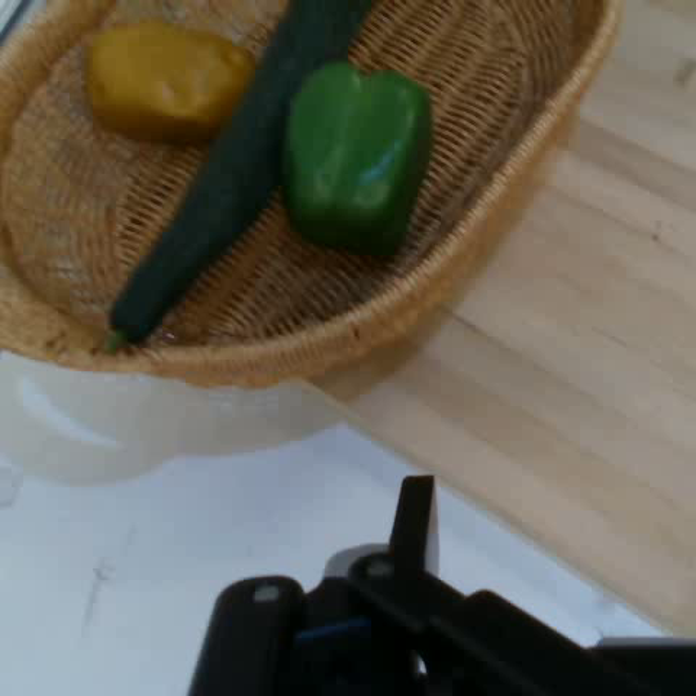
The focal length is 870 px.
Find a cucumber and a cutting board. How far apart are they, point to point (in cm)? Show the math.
Cucumber: at (237, 180), depth ≈ 40.0 cm
Cutting board: at (688, 334), depth ≈ 43.3 cm
Gap in the image plane ≈ 22.4 cm
Depth gap = 43.3 − 40.0 = 3.3 cm
Straight-line distance = √(gap in the image plane² + depth gap²) = √(22.4² + 3.3²) = 22.6 cm
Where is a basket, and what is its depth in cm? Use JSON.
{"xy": [287, 308], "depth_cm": 44.5}
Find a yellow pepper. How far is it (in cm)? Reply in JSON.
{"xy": [166, 83], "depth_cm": 44.7}
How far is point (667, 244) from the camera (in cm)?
45.3
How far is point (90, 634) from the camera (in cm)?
40.2
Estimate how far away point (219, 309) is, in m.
0.447
